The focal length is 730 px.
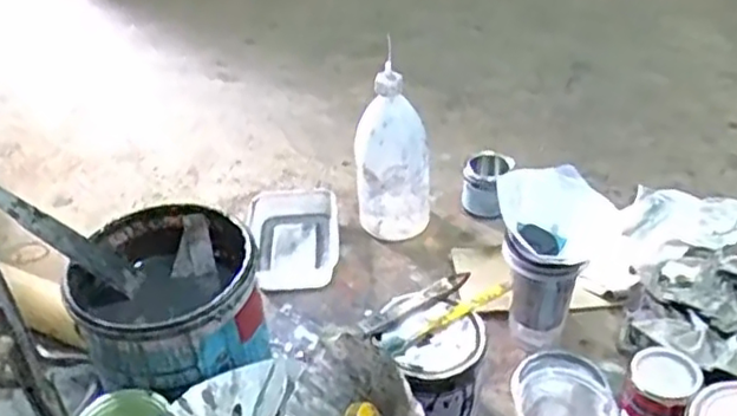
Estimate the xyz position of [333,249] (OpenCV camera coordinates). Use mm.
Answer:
(-46, 55, 956)

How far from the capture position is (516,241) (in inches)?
29.20

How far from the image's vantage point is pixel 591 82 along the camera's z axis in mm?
1369

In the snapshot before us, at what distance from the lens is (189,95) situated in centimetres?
130.0

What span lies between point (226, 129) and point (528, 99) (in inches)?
19.78

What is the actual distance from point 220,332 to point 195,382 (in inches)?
2.16

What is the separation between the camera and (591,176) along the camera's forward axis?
1.095 metres

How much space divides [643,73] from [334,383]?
1.025m

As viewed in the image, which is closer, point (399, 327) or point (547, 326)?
point (399, 327)

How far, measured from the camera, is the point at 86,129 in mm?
1209

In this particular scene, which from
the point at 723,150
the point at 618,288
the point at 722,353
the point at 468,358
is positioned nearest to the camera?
the point at 468,358

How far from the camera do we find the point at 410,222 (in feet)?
3.154

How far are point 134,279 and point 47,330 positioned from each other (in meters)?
0.188

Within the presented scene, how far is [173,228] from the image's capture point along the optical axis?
30.52 inches

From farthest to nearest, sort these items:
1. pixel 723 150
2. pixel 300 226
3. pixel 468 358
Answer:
pixel 723 150
pixel 300 226
pixel 468 358

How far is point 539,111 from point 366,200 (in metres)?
0.389

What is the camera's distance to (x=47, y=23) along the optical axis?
1.436 m

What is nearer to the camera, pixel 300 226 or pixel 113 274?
pixel 113 274

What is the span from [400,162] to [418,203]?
75mm

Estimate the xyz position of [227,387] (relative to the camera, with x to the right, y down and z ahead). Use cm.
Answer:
(-13.1, 16.7, 68.0)

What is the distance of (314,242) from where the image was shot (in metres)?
0.982

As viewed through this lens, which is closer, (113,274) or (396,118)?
(113,274)

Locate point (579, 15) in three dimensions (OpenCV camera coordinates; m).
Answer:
(0.381, -0.347, 1.321)
